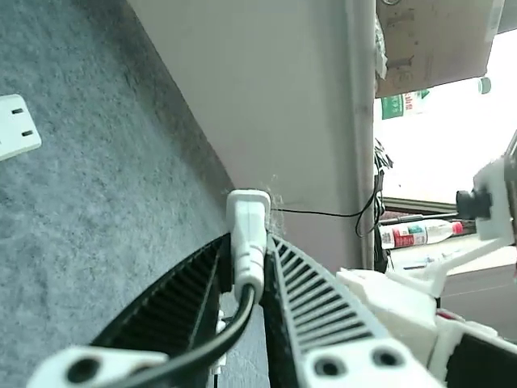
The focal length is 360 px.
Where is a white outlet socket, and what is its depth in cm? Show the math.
Pixel: (12, 133)
Edges: (21, 96), (21, 153)
Size in pixels = 153 - 96 = 57 px
Physical size: about 3.6 cm
Depth = focal length * physical size / size in pixels = 360 * 3.6 / 57 = 22.7 cm
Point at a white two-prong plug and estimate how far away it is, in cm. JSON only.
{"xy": [248, 234], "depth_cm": 11.9}
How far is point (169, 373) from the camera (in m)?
0.07
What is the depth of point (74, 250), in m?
0.24
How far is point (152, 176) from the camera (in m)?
0.37
